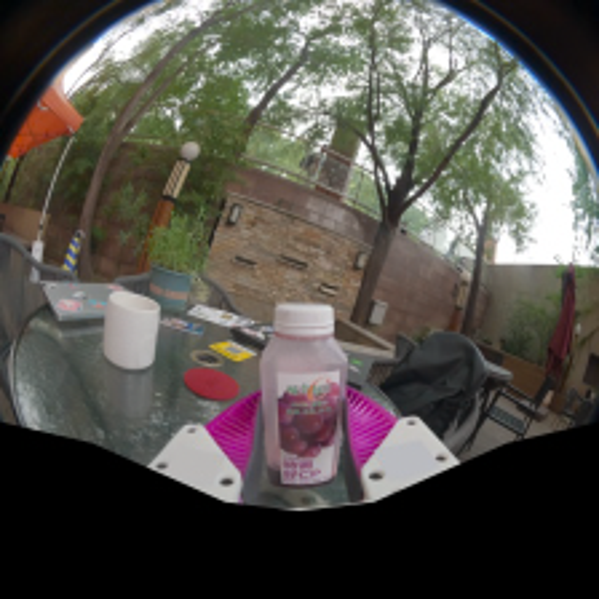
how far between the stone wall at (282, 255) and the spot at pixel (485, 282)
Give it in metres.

The actual distance between the stone wall at (282, 255) and the spot at pixel (485, 282) is close to 5.54 m.

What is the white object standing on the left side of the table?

A white cup

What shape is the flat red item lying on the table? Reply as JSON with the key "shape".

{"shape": "round"}

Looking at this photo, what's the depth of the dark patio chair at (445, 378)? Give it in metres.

From the viewpoint of this photo, the dark patio chair at (445, 378) is 0.54 m away.

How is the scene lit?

It is lit by natural daylight outdoors, with a bright, pale sky behind the trees.

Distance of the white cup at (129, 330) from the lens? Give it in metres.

The z-distance from the camera to the white cup at (129, 330) is 0.25 m.

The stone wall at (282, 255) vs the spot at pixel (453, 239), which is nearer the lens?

In the depth comparison of the stone wall at (282, 255) and the spot at pixel (453, 239), the closer one is the stone wall at (282, 255).

